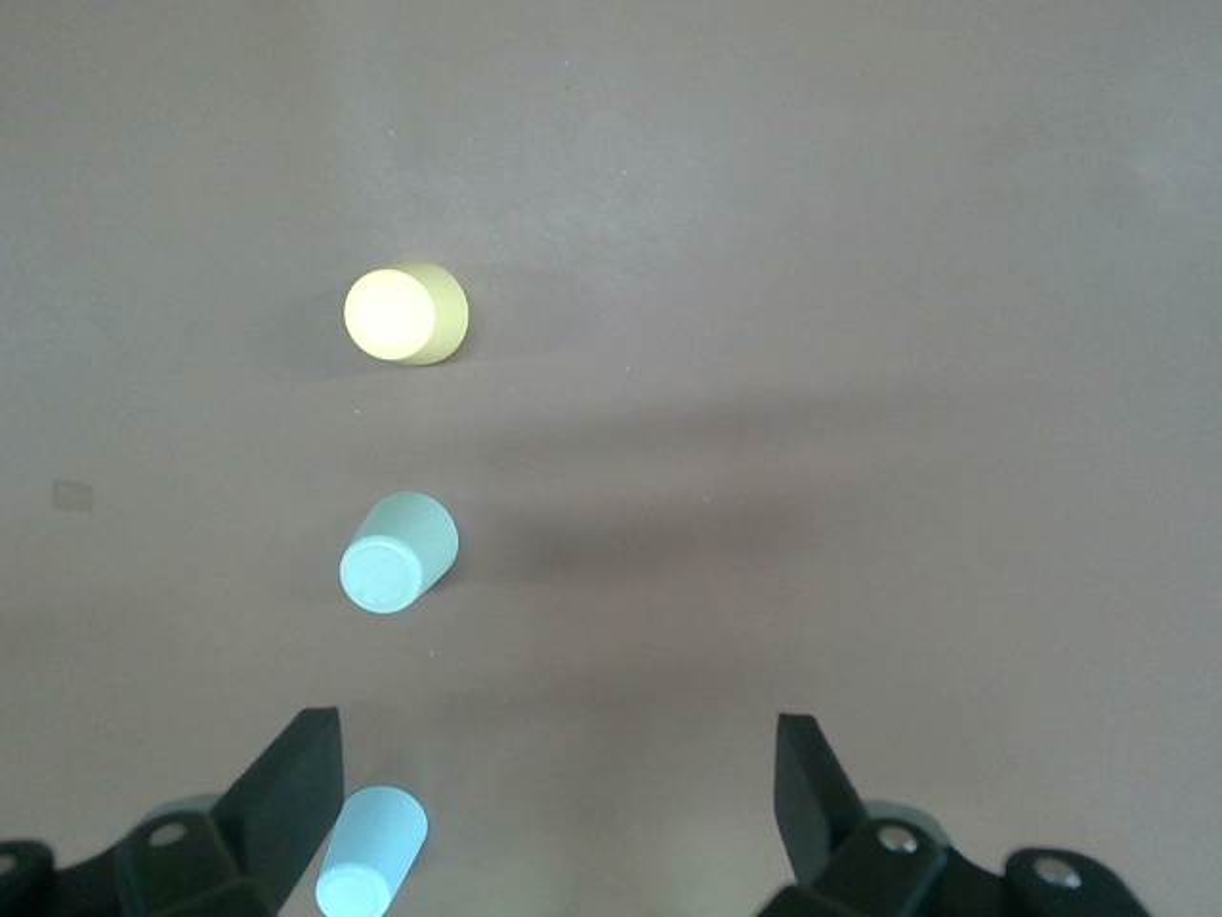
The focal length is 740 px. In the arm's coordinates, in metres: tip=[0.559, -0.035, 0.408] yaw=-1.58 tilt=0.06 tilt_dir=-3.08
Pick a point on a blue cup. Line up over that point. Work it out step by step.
Blue cup: pixel (405, 545)
Going straight down, the gripper lands at: (593, 443)
Offset right in the image ~ -0.126 m
Offset up in the image ~ -0.055 m
Image right, in the arm's axes = (cos(yaw), sin(yaw)) = (cos(-1.58), sin(-1.58)) = (-0.009, -1.000)
Image up, in the arm's axes = (-sin(yaw), cos(yaw)) = (1.000, -0.009)
Move = offset right * image right + offset up * image up = -0.126 * (-0.009, -1.000) + (-0.055) * (1.000, -0.009) = (-0.054, 0.126) m
Goal = tip + move = (0.559, -0.035) + (-0.054, 0.126) = (0.505, 0.091) m
Length of the move = sqrt((-0.054)**2 + 0.126**2) = 0.137 m
Already lined up (within 0.02 m)? 0.137 >= 0.02, so no
